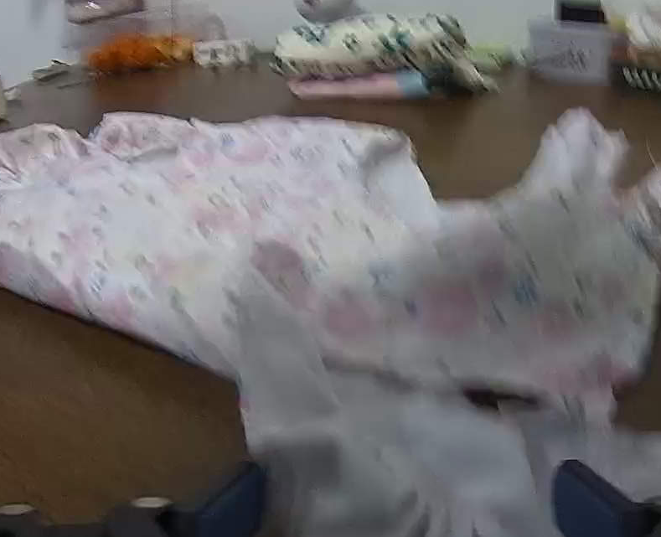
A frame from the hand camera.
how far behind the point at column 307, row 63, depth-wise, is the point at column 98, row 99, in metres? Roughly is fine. 0.18 metres
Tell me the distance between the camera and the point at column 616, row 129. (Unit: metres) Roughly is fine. 0.49 metres
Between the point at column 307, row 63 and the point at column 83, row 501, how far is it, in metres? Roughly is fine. 0.52 metres
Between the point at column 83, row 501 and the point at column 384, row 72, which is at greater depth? the point at column 384, row 72
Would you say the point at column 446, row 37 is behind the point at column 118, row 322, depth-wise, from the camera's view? yes
